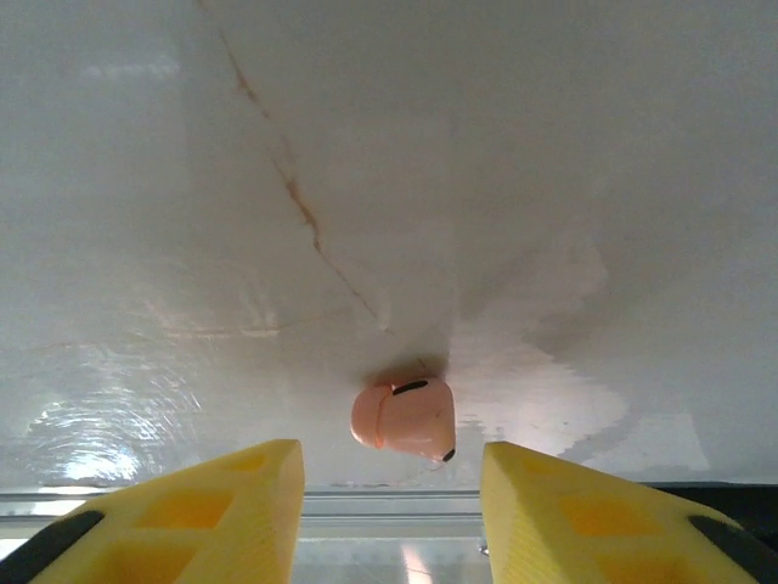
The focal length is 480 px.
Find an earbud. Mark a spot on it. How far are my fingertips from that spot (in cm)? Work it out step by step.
Where the fingertips would meet: pixel (393, 462), depth ≈ 9.4 cm
Earbud: pixel (404, 419), depth ≈ 9.6 cm
Ahead = object depth - fingertip depth = 9.6 - 9.4 = 0.2 cm
Right of the fingertips ≈ 0.2 cm
Down from the fingertips ≈ -0.8 cm
Distance = √(ahead² + right² + down²) = √(0.2² + 0.2² + (-0.8)²) = 0.8 cm
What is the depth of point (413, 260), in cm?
7.4
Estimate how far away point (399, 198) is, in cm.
6.4
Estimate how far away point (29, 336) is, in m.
0.090
